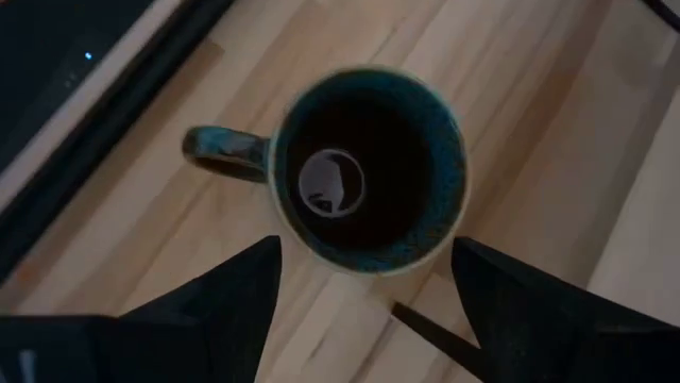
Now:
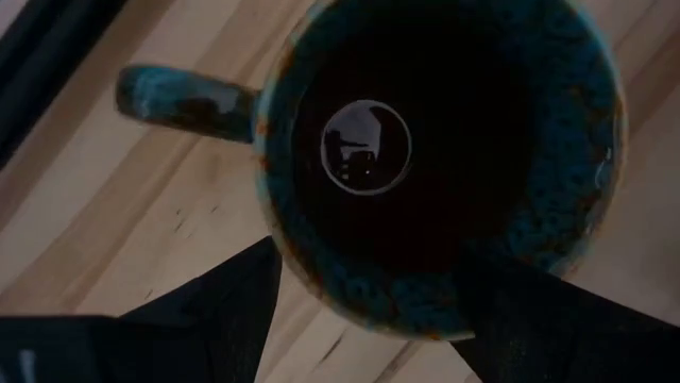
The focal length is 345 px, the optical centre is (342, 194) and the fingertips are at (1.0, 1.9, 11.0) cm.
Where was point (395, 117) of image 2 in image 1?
[352, 162]
